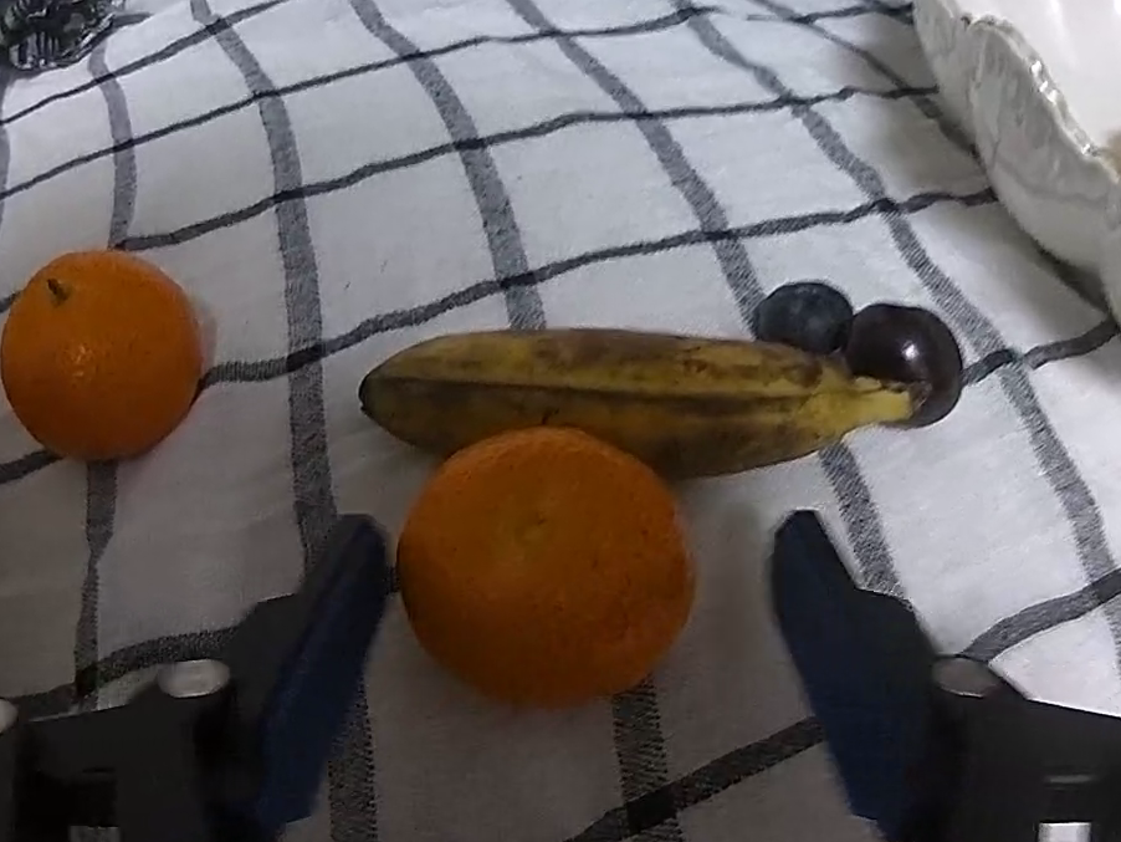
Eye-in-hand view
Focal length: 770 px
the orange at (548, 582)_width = 4.3 cm.
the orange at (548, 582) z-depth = 10.1 cm.
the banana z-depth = 13.2 cm.
